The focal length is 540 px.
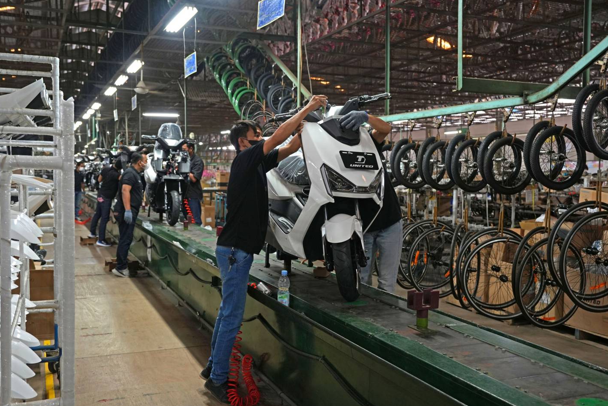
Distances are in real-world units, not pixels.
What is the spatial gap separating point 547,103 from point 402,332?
14388mm

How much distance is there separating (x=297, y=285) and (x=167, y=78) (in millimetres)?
9271

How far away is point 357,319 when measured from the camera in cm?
275

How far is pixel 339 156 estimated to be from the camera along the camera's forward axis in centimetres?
314

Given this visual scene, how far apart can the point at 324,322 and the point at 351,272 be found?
0.41 metres

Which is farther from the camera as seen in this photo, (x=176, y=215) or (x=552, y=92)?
(x=176, y=215)

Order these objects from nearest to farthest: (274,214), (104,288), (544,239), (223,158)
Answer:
1. (274,214)
2. (544,239)
3. (104,288)
4. (223,158)

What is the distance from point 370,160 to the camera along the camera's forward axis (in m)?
3.24

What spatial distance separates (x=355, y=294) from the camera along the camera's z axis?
318 cm

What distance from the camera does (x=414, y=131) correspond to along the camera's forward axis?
84.2ft

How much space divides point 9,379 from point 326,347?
1.46 m

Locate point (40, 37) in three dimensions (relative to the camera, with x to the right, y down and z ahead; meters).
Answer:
(-5.03, -3.16, 10.28)

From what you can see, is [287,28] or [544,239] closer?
[544,239]

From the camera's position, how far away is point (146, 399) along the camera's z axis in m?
3.40

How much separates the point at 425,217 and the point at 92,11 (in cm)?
833

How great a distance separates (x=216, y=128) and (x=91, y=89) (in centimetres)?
1187

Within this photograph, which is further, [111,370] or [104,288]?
[104,288]

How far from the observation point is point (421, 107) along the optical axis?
17.6m

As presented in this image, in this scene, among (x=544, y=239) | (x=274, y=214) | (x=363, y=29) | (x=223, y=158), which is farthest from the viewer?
(x=223, y=158)

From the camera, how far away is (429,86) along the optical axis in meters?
13.4

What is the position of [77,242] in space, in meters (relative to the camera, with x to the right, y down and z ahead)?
(-4.53, 0.79, 10.77)

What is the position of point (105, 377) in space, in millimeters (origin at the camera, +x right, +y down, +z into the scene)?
(-1397, 1227, 3786)

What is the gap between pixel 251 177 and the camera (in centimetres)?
321
